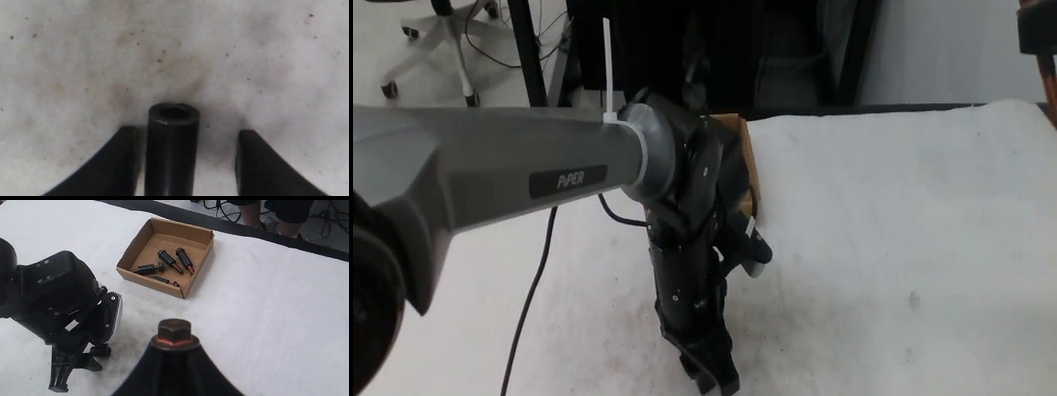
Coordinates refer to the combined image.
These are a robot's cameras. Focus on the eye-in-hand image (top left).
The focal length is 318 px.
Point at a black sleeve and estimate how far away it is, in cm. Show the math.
Position in the image: (169, 160)
Edges: (145, 156), (195, 159)
Span in pixels = sqrt((195 - 145)^2 + (159 - 156)^2) = 50 px
True span ≈ 1.6 cm
Distance from the camera = focal length * true span / span in pixels = 318 * 1.6 / 50 = 10.2 cm
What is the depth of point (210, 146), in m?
0.121
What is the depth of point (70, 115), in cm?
11.4
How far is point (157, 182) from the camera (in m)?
0.102
